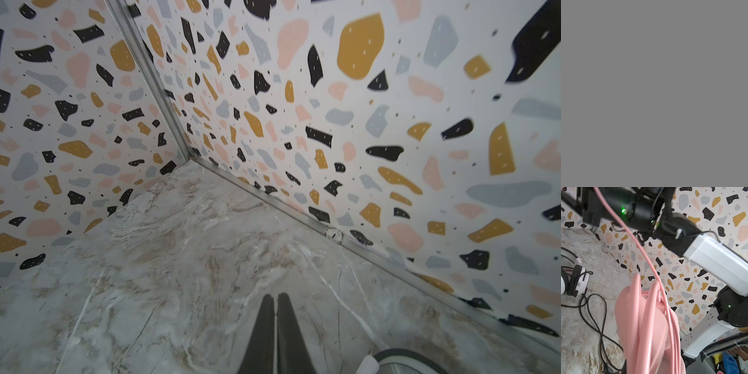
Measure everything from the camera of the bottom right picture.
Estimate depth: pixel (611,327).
roughly 46.2 centimeters

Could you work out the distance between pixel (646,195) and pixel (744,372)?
roughly 151.6 centimeters

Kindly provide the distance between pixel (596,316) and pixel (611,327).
roughly 7.0 centimeters

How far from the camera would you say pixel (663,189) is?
roughly 23.6 centimeters

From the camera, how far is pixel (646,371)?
roughly 6.0 centimeters

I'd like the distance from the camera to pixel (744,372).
roughly 116.3 centimeters

